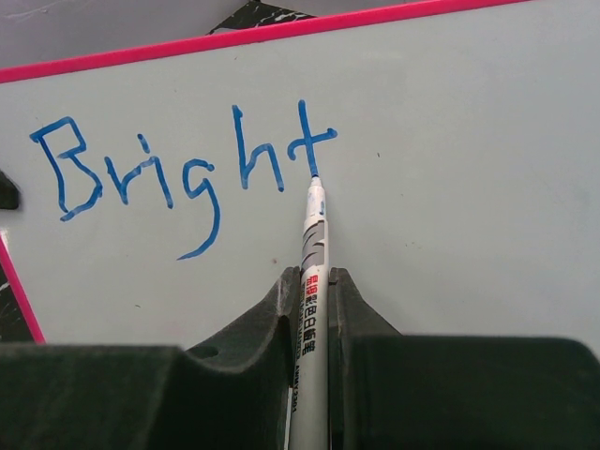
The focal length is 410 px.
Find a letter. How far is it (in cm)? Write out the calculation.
Pixel: (67, 155)
Edges: (52, 123), (84, 210)
Apparent size = √((84 - 52)² + (210 - 123)²) = 93 px
Physical size ≈ 4.2 cm
Depth = focal length · physical size / apparent size = 410 · 4.2 / 93 = 18.5 cm
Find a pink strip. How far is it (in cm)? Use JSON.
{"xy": [208, 41], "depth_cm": 17.0}
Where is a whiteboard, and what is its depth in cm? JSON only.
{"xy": [525, 163], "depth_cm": 17.6}
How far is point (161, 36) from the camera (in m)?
0.672
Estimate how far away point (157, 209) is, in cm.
19.6
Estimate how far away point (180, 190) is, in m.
0.192
